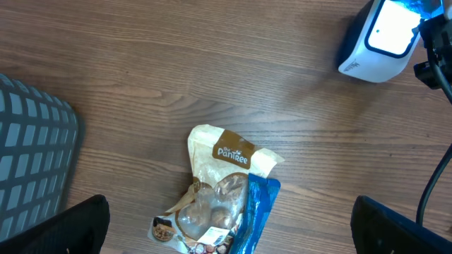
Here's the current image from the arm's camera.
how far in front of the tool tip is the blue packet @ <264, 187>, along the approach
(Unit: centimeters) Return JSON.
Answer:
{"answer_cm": 22.6}
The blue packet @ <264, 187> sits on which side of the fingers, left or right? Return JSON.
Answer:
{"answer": "right"}
